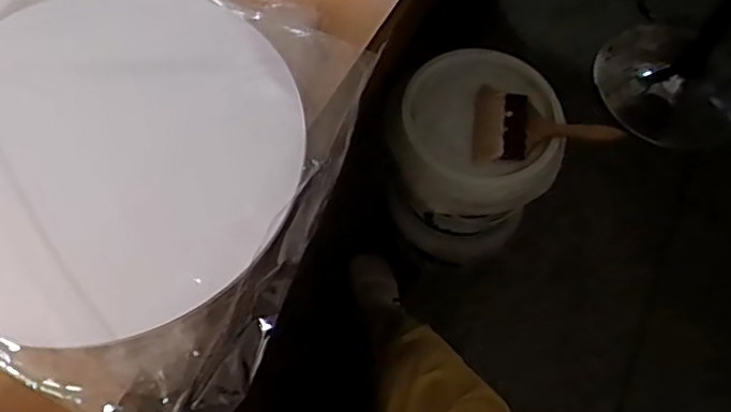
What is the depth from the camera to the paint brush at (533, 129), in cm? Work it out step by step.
Edge pixels: (477, 92), (626, 136)
Actual size across the line of sight ~ 23.2 cm
Size in pixels = sqrt((626 - 477)**2 + (136 - 92)**2) = 155 px
Focal length ~ 610 px
Depth = focal length * actual size / size in pixels = 610 * 23.2 / 155 = 91.3 cm
